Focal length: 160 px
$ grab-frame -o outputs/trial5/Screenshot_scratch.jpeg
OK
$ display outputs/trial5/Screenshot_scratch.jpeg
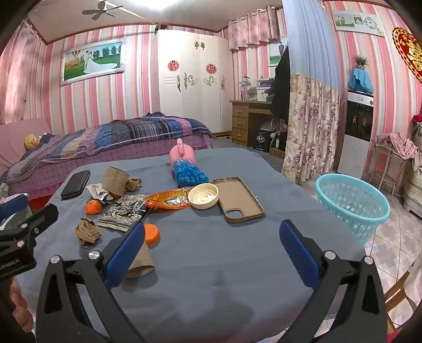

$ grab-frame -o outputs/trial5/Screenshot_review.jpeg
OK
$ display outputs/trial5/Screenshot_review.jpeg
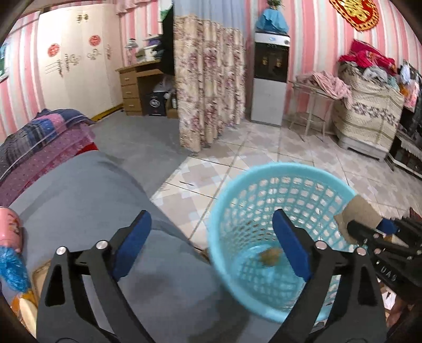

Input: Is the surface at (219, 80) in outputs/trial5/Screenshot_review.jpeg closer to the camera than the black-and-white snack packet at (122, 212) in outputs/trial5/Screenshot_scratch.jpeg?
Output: No.
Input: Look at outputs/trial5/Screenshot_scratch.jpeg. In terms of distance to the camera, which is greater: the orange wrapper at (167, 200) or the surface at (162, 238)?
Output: orange wrapper at (167, 200)
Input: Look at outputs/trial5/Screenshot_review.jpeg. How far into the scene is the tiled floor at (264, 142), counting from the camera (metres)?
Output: 1.36
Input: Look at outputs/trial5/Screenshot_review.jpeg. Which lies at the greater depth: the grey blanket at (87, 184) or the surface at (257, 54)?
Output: surface at (257, 54)
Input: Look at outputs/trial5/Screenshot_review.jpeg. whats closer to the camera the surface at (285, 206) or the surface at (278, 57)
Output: surface at (285, 206)
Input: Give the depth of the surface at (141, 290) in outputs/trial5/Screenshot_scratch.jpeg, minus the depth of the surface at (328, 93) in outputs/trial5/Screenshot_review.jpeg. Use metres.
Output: -0.81
